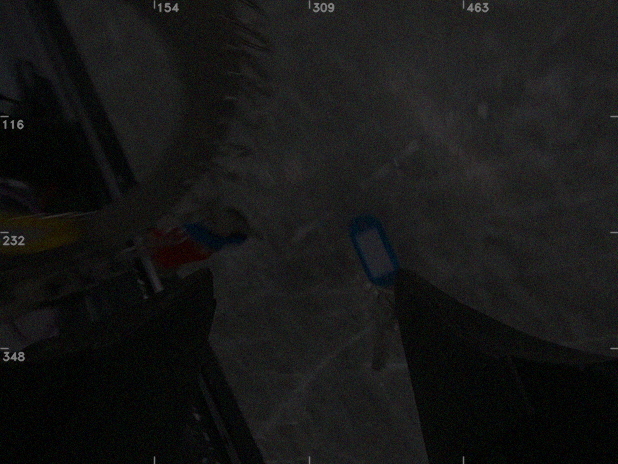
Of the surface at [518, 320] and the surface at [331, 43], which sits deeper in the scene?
The surface at [331, 43].
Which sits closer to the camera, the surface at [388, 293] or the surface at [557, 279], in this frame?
The surface at [557, 279].
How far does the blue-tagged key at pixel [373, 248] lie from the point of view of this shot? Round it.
25 cm.
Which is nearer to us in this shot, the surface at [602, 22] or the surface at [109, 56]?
The surface at [602, 22].
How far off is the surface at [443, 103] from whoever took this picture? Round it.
24 cm.
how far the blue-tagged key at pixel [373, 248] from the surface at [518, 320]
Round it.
9 cm.
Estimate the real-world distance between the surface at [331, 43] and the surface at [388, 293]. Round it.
18 cm.
